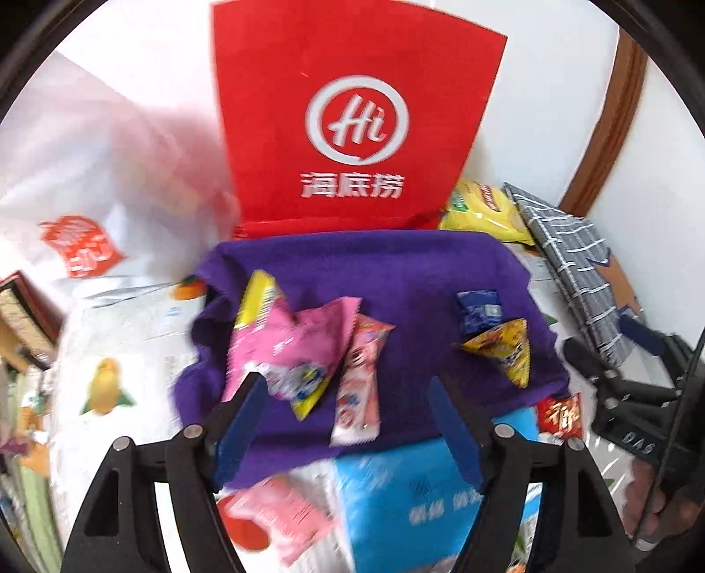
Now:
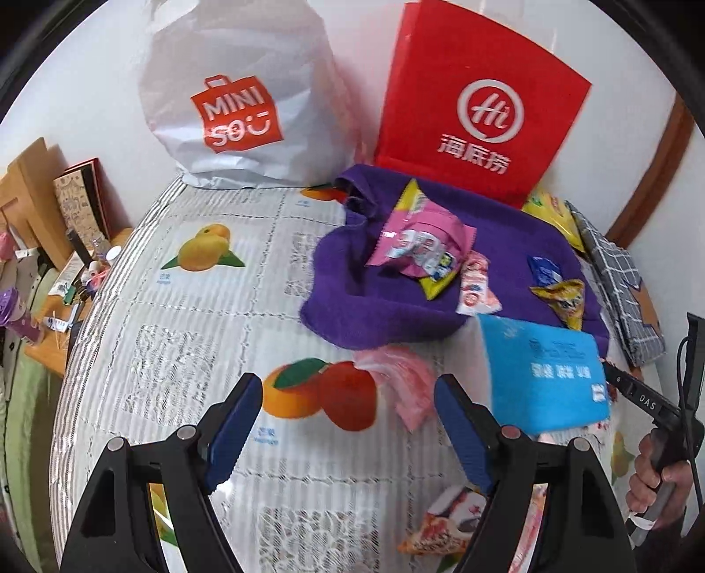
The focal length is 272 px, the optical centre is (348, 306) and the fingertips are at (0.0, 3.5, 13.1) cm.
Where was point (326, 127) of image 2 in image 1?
[162, 224]
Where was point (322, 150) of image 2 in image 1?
[170, 247]
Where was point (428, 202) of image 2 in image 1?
[272, 310]
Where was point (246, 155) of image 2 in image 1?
[109, 276]
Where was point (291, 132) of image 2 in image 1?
[131, 247]
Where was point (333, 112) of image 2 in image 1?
[162, 207]
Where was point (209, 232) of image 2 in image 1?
[105, 367]
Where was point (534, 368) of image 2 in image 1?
[413, 514]
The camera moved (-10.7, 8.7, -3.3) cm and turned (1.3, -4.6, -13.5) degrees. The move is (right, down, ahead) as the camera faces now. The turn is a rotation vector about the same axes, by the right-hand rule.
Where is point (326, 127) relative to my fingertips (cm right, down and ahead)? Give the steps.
Same point in image 1: (162, 224)
Lens distortion: too large to triangulate
Depth: about 24.3 cm
Right of the camera: about -2.3 cm
Down from the camera: about -19.1 cm
Offset = (right, down, depth) - fingertips = (-2.3, -19.1, 24.3) - (0.0, 3.5, 13.1) = (-2.3, -22.6, 11.2) cm
Between the fingers? no
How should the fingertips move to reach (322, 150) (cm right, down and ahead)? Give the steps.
Same point in image 1: (170, 247)
Lens distortion: too large to triangulate
Depth: about 26.6 cm
Right of the camera: about -2.9 cm
Down from the camera: about -17.4 cm
Offset = (right, down, depth) - fingertips = (-2.9, -17.4, 26.6) - (0.0, 3.5, 13.1) = (-2.9, -20.9, 13.5) cm
Between the fingers? no
